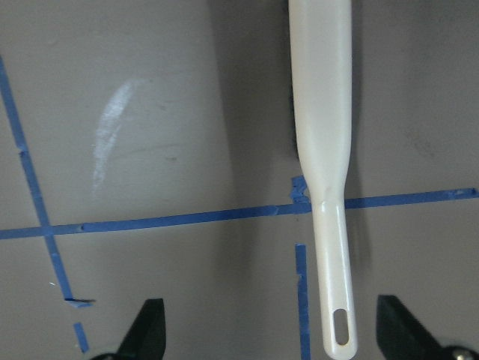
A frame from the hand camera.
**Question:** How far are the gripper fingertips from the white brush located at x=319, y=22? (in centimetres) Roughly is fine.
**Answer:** It measures 17cm.

